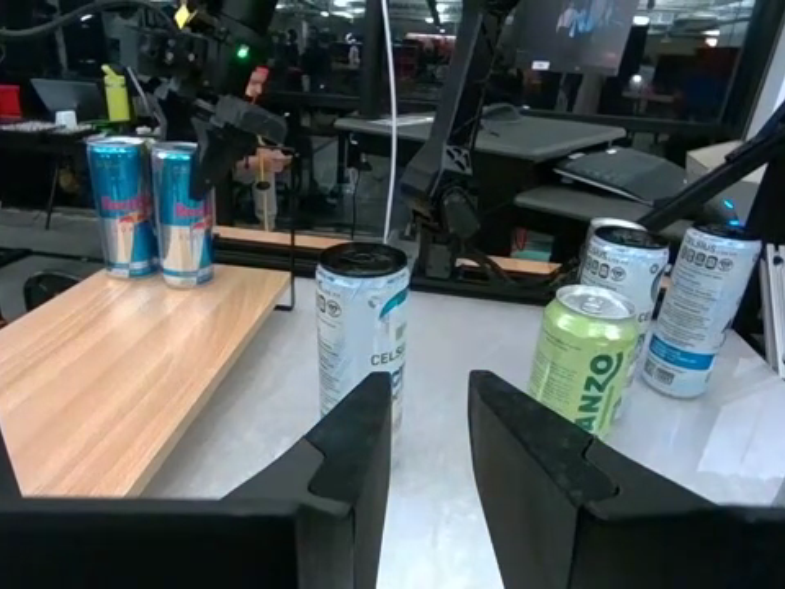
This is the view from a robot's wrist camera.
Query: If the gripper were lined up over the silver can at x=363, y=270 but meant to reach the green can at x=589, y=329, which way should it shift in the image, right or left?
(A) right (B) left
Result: A
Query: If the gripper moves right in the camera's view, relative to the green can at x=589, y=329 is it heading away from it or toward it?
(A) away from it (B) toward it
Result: B
